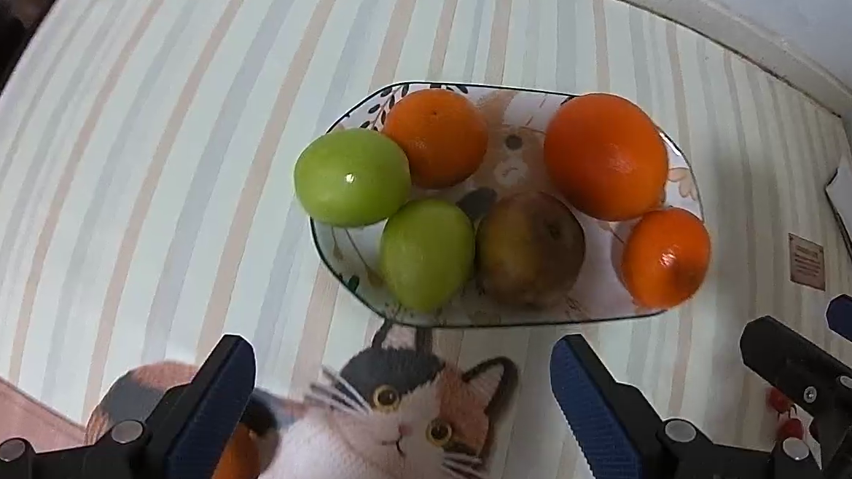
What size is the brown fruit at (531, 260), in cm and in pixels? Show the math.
Real span ≈ 6.2 cm
Edges: (531, 191), (531, 306)
Span in the image = 306 − 191 = 115 px
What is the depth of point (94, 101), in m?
0.29
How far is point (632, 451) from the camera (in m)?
0.07
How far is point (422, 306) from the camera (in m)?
0.23
